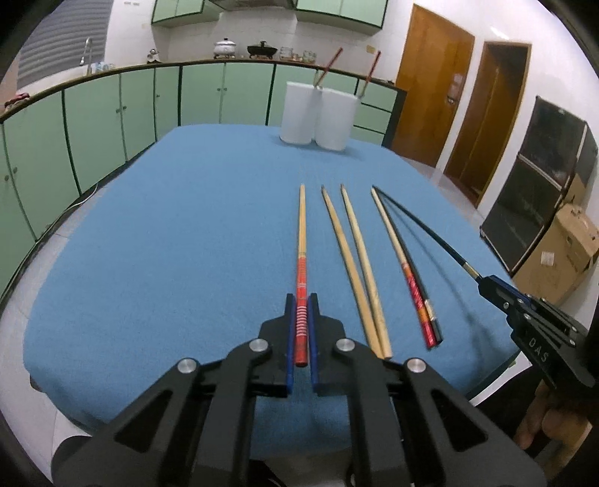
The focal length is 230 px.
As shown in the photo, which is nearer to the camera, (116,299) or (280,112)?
(116,299)

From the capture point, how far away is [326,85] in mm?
1634

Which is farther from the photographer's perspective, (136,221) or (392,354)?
(136,221)

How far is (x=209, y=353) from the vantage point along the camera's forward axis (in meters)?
0.12

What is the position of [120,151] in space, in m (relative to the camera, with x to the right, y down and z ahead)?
(-1.274, -0.668, 1.146)

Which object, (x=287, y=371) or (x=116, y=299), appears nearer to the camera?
(x=287, y=371)

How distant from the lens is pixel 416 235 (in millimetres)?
254

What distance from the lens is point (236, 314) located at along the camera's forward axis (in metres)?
0.14

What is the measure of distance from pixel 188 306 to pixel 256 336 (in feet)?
0.17

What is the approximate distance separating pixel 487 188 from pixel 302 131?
2.26 metres

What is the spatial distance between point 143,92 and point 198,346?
6.461ft

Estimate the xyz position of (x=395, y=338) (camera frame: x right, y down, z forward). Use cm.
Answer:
(6.9, 6.8, 14.8)

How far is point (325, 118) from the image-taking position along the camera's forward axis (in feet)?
1.32

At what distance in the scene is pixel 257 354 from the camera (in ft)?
0.22

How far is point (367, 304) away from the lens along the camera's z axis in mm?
163

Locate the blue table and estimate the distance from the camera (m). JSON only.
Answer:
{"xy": [169, 244], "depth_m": 0.178}

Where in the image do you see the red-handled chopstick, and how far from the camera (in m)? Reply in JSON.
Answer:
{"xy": [300, 262], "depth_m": 0.174}

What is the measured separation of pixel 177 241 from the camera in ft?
0.60

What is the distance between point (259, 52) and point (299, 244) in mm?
2347
